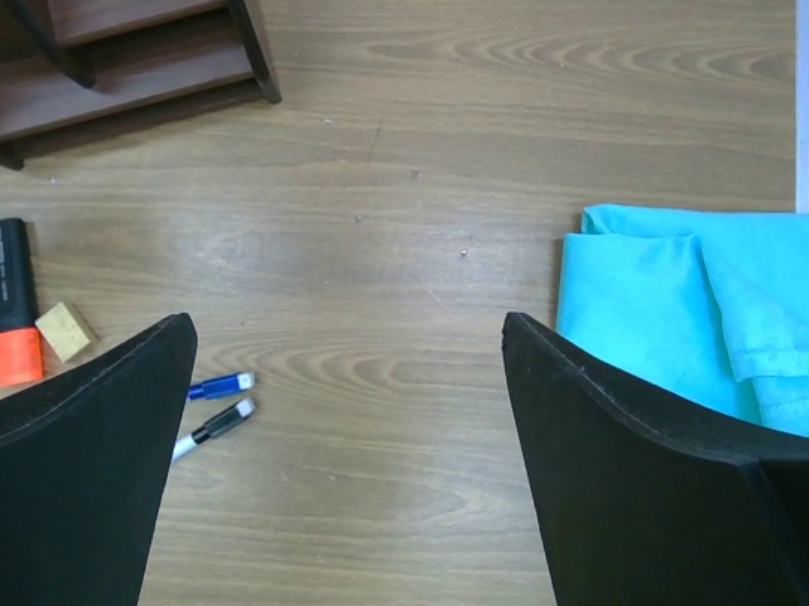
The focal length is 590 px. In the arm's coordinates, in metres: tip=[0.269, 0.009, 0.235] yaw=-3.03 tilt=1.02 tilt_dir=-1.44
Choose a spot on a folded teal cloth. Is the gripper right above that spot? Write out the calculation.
Folded teal cloth: at (695, 307)
Going straight down, the gripper lands at: (373, 335)
Offset right in the image ≈ 0.189 m
Offset up in the image ≈ 0.013 m
Image right, in the arm's axes = (cos(yaw), sin(yaw)) = (cos(-3.03), sin(-3.03)) = (-0.994, -0.111)
Image up, in the arm's axes = (-sin(yaw), cos(yaw)) = (0.111, -0.994)
Move = offset right · image right + offset up · image up = 0.189 · (-0.994, -0.111) + 0.013 · (0.111, -0.994) = (-0.186, -0.034) m
Target = tip + move = (0.269, 0.009) + (-0.186, -0.034) = (0.083, -0.025) m
Length of the move = √((-0.186)² + (-0.034)²) = 0.189 m
Lined up (within 0.02 m)? 0.189 ≥ 0.02, so no
